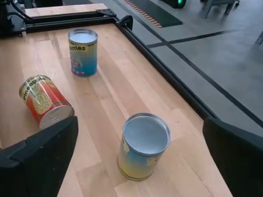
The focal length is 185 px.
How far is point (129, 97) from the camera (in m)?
0.435
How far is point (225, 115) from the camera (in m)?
1.600
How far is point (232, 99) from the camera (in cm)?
176.3
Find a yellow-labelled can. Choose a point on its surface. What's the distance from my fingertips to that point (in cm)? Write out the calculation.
Where the fingertips would meet: at (142, 125), depth ≈ 10.9 cm
Yellow-labelled can: at (144, 144), depth ≈ 25.3 cm
Ahead = object depth - fingertip depth = 25.3 - 10.9 = 14.4 cm
Right of the fingertips ≈ 1.8 cm
Down from the fingertips ≈ 5.0 cm
Straight-line distance = √(ahead² + right² + down²) = √(14.4² + 1.8² + 5.0²) = 15.3 cm
